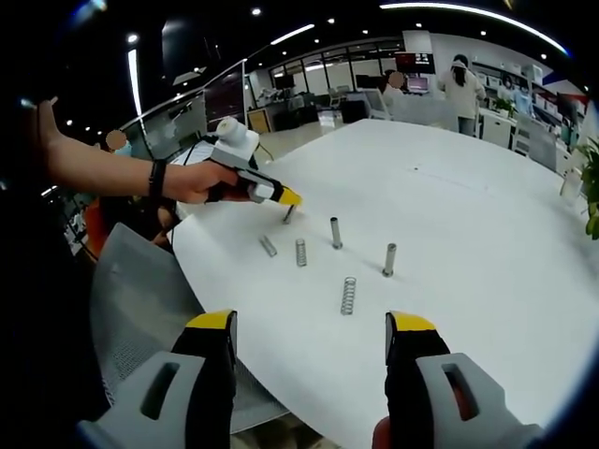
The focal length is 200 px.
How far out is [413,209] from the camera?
360 mm

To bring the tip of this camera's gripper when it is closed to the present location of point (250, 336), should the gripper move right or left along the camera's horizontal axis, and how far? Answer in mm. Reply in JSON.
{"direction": "left", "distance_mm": 81}

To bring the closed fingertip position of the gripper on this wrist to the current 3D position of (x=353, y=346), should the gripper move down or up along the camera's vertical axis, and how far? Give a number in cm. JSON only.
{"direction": "down", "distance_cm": 7.9}

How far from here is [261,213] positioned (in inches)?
17.89

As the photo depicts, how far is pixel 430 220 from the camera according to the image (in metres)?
0.327

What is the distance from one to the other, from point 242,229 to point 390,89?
7.985 feet

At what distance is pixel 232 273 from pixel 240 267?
0.061 ft

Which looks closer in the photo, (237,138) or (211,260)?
(237,138)

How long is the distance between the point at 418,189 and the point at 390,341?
423 mm

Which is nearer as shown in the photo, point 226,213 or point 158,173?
point 158,173

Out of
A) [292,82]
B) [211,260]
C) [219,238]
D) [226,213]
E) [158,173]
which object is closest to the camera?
[158,173]

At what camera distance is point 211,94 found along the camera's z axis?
579mm

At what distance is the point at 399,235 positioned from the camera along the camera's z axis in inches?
12.54

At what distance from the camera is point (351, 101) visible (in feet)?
12.744

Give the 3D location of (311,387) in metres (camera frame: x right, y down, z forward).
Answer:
(0.005, 0.180, 0.171)

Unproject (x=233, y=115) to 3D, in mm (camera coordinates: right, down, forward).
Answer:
(-238, -366, 535)

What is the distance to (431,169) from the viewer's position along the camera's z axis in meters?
0.466

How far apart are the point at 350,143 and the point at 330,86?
18.287ft

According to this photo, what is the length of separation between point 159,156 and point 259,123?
326.8 cm

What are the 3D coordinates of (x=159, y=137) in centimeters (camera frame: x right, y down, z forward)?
(-447.0, -275.1, 430.6)

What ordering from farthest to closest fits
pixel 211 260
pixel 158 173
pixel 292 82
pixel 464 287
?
pixel 292 82 > pixel 211 260 > pixel 158 173 > pixel 464 287

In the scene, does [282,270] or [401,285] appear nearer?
[401,285]

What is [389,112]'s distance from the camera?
1.894 meters

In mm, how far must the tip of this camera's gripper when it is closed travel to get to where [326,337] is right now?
119

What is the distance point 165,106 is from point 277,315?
22.340 feet

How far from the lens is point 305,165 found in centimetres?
62.7

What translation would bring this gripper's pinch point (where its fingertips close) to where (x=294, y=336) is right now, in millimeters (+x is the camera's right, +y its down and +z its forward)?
(-20, 76, 101)
